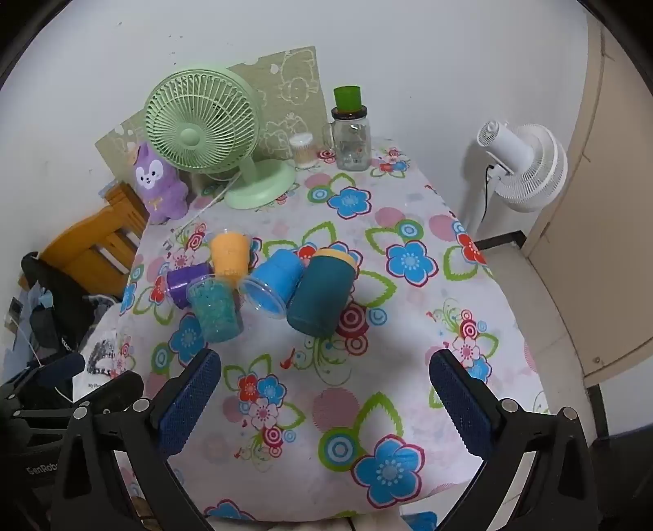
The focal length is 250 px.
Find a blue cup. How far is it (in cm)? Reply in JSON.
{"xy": [270, 284], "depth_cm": 31.2}
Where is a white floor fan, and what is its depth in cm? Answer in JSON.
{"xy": [529, 176], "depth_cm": 46.6}
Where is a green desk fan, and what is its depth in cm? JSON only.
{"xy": [203, 117], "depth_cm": 28.1}
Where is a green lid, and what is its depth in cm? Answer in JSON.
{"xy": [347, 96], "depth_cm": 38.2}
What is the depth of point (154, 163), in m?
0.443
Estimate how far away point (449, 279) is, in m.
0.343
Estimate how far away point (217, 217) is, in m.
0.511
